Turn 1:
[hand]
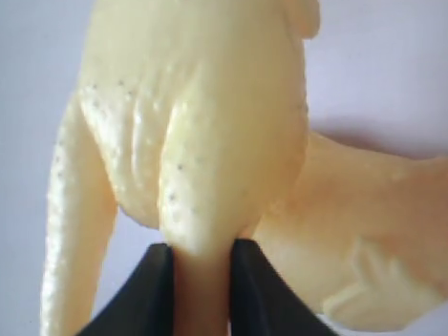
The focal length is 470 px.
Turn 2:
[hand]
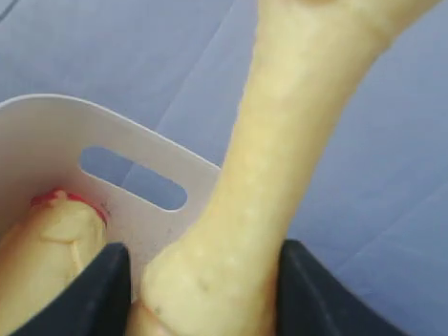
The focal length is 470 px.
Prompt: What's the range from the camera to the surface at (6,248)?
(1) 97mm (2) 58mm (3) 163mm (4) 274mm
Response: (4) 274mm

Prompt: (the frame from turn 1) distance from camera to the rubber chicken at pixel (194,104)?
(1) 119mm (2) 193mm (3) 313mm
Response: (1) 119mm

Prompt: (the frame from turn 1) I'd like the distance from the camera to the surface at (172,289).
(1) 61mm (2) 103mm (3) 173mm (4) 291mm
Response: (2) 103mm

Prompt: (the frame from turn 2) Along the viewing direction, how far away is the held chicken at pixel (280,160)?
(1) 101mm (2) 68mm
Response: (1) 101mm

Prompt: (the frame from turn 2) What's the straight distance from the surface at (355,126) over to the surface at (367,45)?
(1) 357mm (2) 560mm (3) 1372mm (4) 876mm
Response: (1) 357mm

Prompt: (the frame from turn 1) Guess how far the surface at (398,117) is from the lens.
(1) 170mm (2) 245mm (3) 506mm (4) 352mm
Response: (2) 245mm

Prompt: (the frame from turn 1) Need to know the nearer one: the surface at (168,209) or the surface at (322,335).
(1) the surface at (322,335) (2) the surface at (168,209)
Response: (1) the surface at (322,335)

